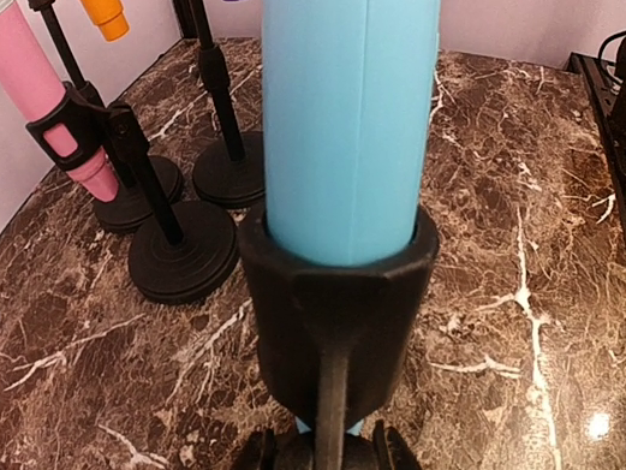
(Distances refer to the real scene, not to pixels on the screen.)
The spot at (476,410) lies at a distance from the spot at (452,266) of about twelve centimetres.
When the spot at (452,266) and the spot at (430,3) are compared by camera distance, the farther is the spot at (452,266).
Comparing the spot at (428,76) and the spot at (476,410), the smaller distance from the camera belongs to the spot at (428,76).
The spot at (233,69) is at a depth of fifty-nine centimetres.
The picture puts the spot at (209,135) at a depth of forty-nine centimetres.
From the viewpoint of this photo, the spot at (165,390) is thirty centimetres away.
